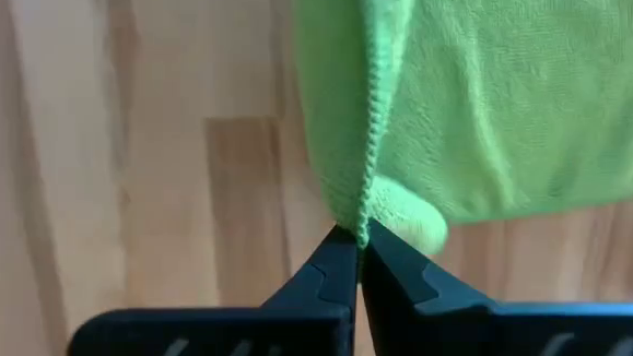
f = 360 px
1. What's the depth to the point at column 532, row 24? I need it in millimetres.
175
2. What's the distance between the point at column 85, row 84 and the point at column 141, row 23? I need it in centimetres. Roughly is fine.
4
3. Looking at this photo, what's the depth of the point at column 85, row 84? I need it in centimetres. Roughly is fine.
18
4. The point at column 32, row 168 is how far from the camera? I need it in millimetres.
191
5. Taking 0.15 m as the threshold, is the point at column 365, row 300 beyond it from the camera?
nope
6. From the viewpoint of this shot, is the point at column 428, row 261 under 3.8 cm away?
nope
